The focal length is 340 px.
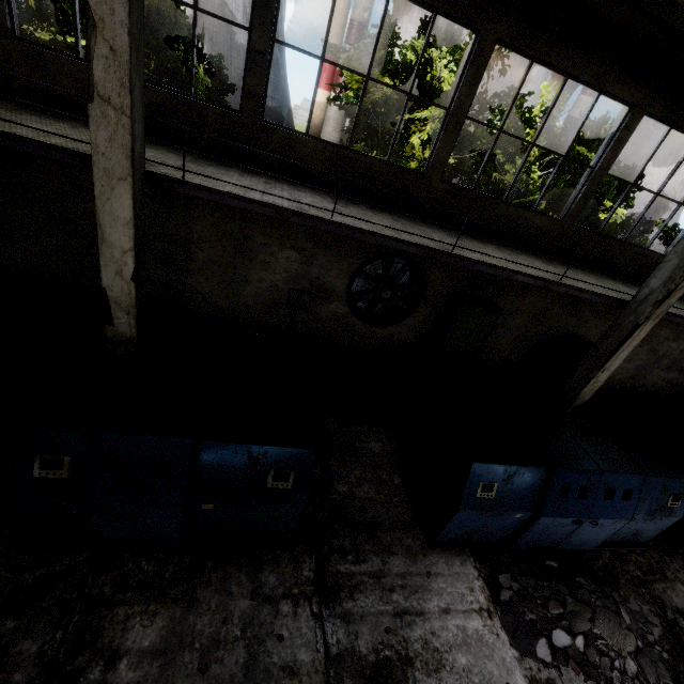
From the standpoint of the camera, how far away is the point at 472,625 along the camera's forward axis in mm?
4973

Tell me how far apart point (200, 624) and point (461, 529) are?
159 inches

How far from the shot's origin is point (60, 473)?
3.82m

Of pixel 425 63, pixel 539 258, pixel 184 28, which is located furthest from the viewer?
pixel 425 63

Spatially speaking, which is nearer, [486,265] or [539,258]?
[486,265]

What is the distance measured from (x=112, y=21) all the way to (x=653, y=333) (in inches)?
619

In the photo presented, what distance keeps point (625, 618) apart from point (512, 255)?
680 cm

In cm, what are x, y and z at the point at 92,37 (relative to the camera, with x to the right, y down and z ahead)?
(-274, -334, 375)

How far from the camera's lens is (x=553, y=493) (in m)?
5.63

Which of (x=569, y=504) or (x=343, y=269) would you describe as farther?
(x=343, y=269)

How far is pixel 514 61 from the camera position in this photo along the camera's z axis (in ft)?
204

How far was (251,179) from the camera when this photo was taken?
651 cm

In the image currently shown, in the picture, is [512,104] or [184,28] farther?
[184,28]

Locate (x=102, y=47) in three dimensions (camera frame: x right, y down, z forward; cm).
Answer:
(-264, -324, 376)

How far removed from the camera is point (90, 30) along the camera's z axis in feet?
12.3

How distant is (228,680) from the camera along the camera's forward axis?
379 centimetres

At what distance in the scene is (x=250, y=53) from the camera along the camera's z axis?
623 cm

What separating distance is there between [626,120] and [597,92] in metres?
1.05

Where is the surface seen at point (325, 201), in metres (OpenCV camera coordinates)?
(-0.33, -2.79, 6.80)

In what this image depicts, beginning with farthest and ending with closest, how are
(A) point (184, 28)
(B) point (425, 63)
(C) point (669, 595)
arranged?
(B) point (425, 63)
(A) point (184, 28)
(C) point (669, 595)

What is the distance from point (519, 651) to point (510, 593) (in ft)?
2.49

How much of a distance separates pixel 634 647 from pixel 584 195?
29.9 ft

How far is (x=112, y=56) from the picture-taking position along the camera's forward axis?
3.81 m
